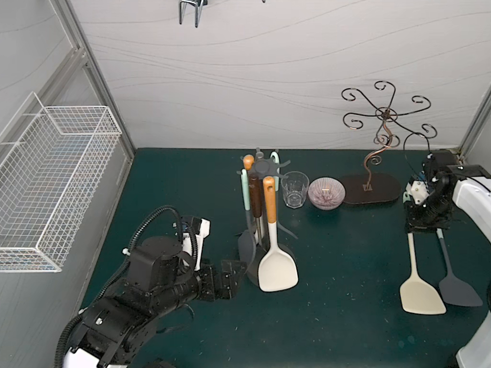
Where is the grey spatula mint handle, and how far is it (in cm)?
(450, 285), 92.2 cm
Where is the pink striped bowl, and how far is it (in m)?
(326, 193), 1.101 m
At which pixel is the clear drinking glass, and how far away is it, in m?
(294, 183), 1.085 m
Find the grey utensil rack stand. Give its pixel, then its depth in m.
(264, 167), 0.648 m
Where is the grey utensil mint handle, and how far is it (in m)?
(246, 238), 0.885 m
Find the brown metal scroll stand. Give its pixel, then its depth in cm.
(367, 188), 111.1 cm
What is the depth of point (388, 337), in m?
0.840
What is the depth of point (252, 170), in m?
0.647
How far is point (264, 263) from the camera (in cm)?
80.5
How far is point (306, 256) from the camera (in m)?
0.978
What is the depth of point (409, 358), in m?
0.809
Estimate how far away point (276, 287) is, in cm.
83.1
